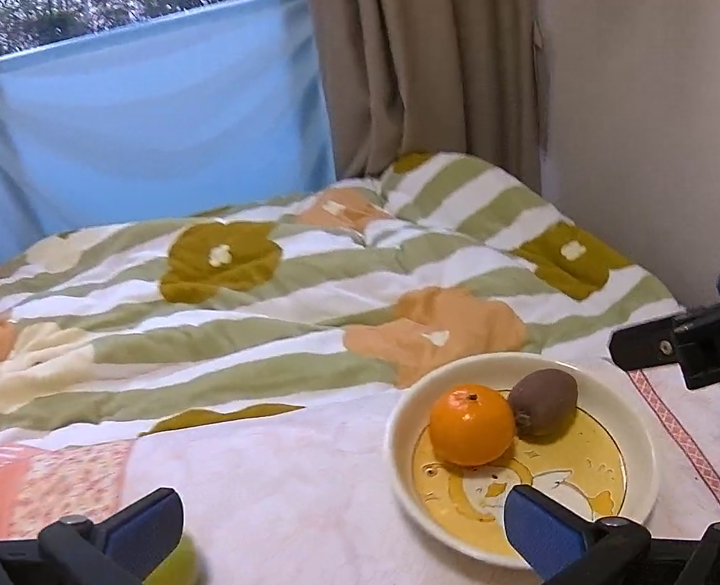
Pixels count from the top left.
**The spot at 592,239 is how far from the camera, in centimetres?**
The spot at 592,239 appears at a camera distance of 97.4 cm.

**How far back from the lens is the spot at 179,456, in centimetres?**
The spot at 179,456 sits 39.1 cm from the camera.

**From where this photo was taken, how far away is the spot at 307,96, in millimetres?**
The estimated depth of the spot at 307,96 from the camera is 1463 mm.

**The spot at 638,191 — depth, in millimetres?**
The spot at 638,191 sits 1108 mm from the camera.

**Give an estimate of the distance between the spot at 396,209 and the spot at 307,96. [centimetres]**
Taking depth into account, the spot at 396,209 and the spot at 307,96 are 50.6 cm apart.

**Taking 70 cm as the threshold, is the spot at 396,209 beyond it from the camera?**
Yes

